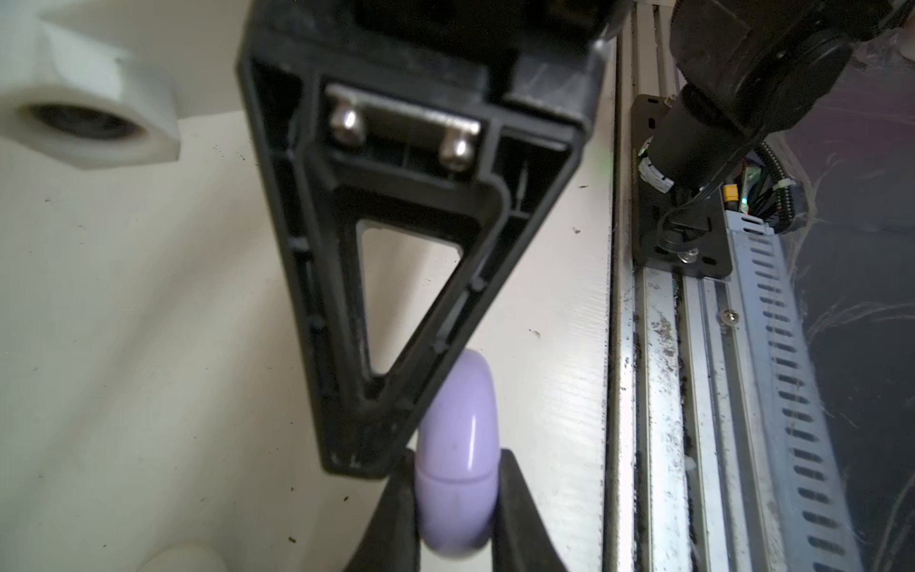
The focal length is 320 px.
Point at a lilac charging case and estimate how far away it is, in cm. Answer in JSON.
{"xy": [459, 451], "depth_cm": 7.4}
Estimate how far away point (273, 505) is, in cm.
18.0
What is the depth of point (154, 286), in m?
0.239
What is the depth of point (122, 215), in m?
0.268
